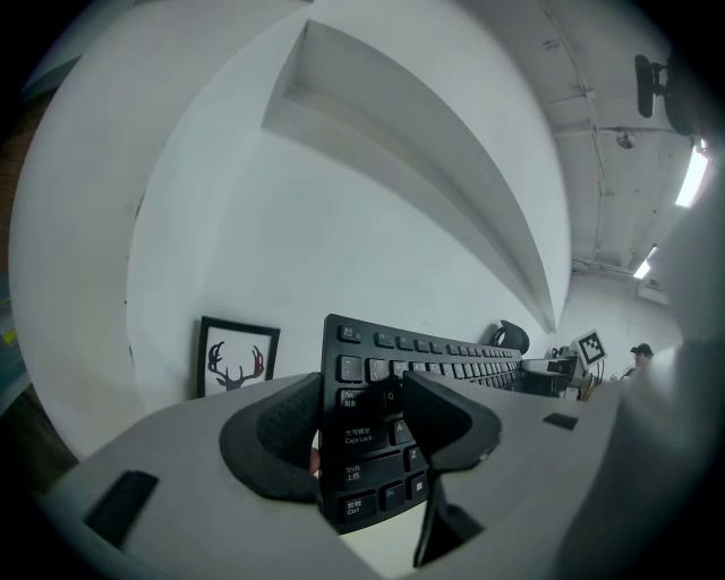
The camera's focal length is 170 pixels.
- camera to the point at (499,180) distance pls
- 37.4 cm
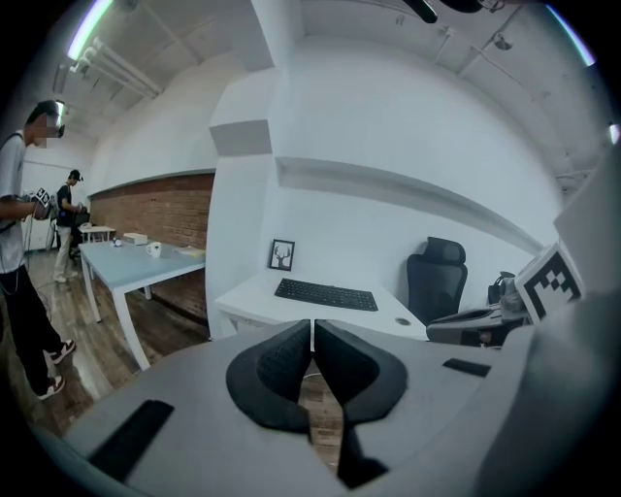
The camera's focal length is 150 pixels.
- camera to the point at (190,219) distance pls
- 106.8 cm
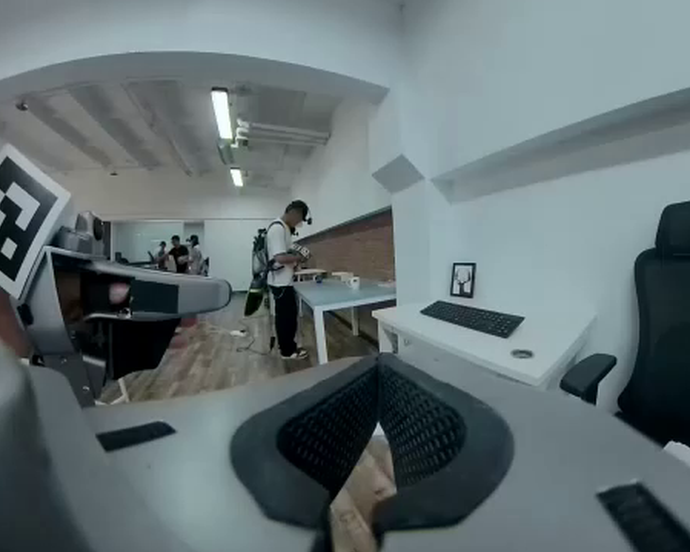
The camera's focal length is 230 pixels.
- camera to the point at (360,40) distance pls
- 110.0 cm
